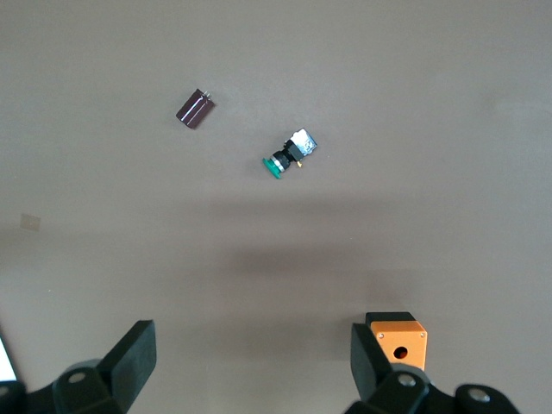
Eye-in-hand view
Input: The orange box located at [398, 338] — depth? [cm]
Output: 50.4
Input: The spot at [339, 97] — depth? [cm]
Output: 49.7
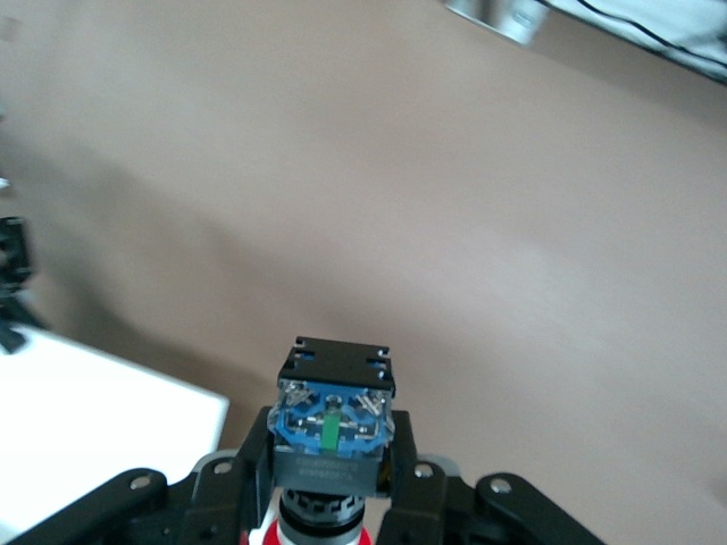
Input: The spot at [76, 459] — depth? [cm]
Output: 38.5
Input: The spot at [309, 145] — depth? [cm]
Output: 45.6
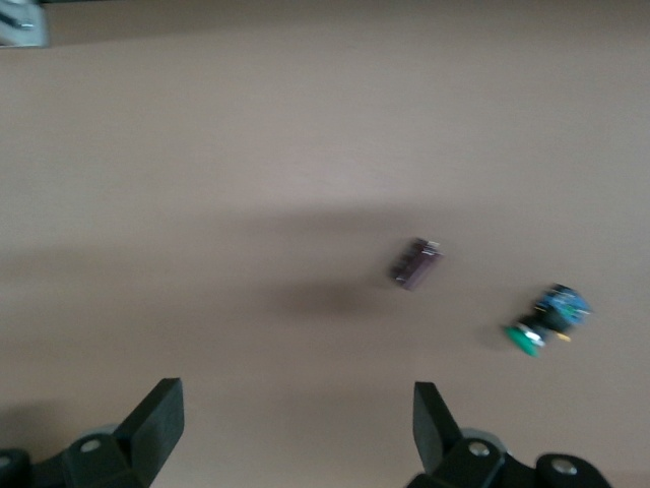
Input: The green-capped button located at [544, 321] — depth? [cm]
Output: 40.9
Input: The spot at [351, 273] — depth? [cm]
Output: 43.3
